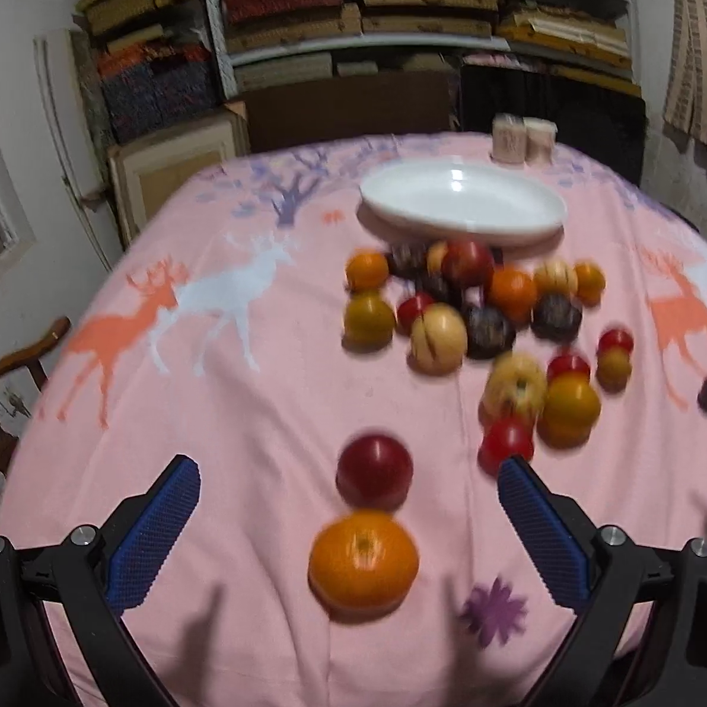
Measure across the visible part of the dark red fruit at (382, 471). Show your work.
Actual span ≈ 3.7 cm
Opposite edges: (337, 467), (413, 474)
Apparent span = √((413 - 337)² + (474 - 467)²) = 76 px
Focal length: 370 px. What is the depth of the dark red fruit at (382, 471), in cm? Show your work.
Depth = focal length · actual span / apparent span = 370 · 3.7 / 76 = 18.0 cm
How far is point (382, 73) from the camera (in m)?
1.117
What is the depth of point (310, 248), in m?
0.382
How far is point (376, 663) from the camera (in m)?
0.118
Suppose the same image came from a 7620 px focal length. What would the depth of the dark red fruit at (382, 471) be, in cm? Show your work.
Depth = focal length · actual span / apparent span = 7620 · 3.7 / 76 = 371.0 cm
